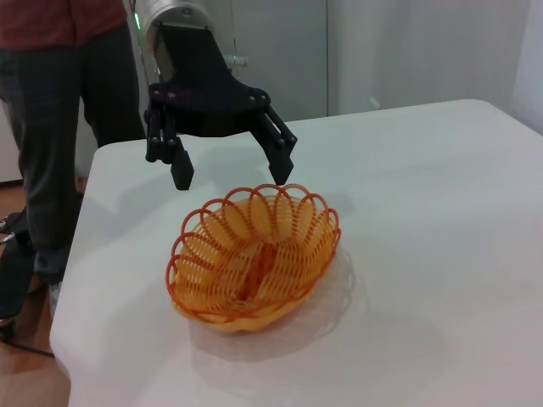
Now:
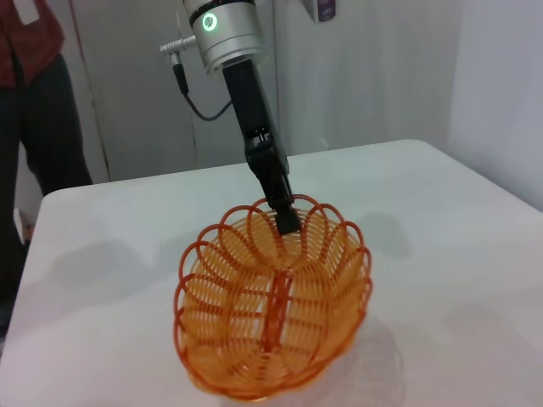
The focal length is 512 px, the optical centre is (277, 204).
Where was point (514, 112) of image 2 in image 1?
out of view
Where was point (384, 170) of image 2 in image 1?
[442, 131]
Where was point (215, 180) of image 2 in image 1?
hidden
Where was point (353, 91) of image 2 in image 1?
[409, 47]
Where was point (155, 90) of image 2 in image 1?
hidden
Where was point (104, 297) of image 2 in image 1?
[155, 250]
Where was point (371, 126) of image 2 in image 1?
[427, 85]
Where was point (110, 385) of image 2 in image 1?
[161, 336]
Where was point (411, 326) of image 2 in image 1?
[468, 294]
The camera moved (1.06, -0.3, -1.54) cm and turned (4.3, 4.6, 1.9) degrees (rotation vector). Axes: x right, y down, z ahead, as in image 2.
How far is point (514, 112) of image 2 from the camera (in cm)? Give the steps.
In image 1: out of view, so can't triangulate
Depth by eye: about 70.5 cm
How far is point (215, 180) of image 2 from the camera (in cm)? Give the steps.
In image 1: hidden, so can't triangulate
Depth by eye: about 74.9 cm
